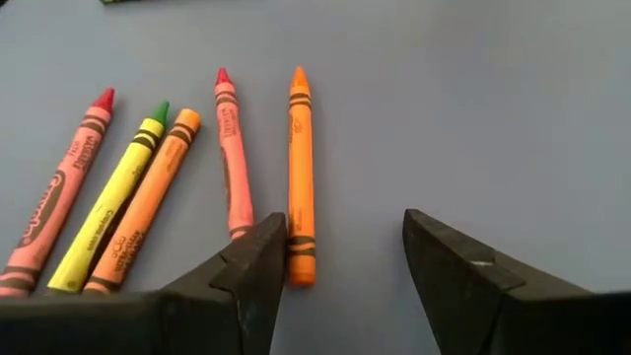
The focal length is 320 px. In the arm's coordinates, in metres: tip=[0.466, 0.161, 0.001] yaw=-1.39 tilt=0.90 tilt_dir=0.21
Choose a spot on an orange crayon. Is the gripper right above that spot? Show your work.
Orange crayon: at (301, 173)
Spot straight below the gripper: (346, 232)
Gap right in the image ≈ -0.015 m
Gap up in the image ≈ 0.018 m
Image right, in the arm's axes = (cos(yaw), sin(yaw)) = (cos(-1.39), sin(-1.39)) = (0.180, -0.984)
Image up, in the arm's axes = (-sin(yaw), cos(yaw)) = (0.984, 0.180)
Move = gap right * image right + gap up * image up = -0.015 * (0.180, -0.984) + 0.018 * (0.984, 0.180) = (0.015, 0.018) m
Goal = tip + move = (0.466, 0.161) + (0.015, 0.018) = (0.481, 0.179) m
Distance to move = sqrt(0.015^2 + 0.018^2) = 0.023 m
Lined up (within 0.02 m)? 0.023 >= 0.02, so no
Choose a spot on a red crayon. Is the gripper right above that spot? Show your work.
Red crayon: at (232, 163)
Spot straight below the gripper: (346, 232)
Gap right in the image ≈ -0.041 m
Gap up in the image ≈ 0.023 m
Image right, in the arm's axes = (cos(yaw), sin(yaw)) = (cos(-1.39), sin(-1.39)) = (0.180, -0.984)
Image up, in the arm's axes = (-sin(yaw), cos(yaw)) = (0.984, 0.180)
Move = gap right * image right + gap up * image up = -0.041 * (0.180, -0.984) + 0.023 * (0.984, 0.180) = (0.015, 0.044) m
Goal = tip + move = (0.466, 0.161) + (0.015, 0.044) = (0.481, 0.205) m
Distance to move = sqrt(0.015^2 + 0.044^2) = 0.046 m
Lined up (within 0.02 m)? 0.046 >= 0.02, so no
